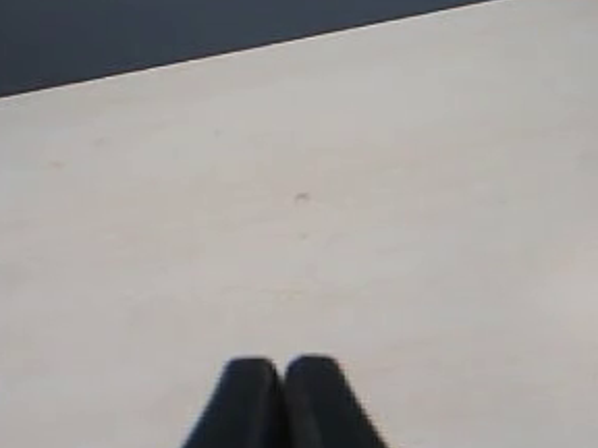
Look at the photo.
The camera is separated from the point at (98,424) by 16.3 inches.
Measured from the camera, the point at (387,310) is 17.2 inches away.
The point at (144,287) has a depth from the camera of 19.1 inches.
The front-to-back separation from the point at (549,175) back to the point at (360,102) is 4.0 inches.
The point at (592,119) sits 20.9 inches from the camera.
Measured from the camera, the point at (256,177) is 21.7 inches away.
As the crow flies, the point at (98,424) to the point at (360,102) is 10.4 inches.
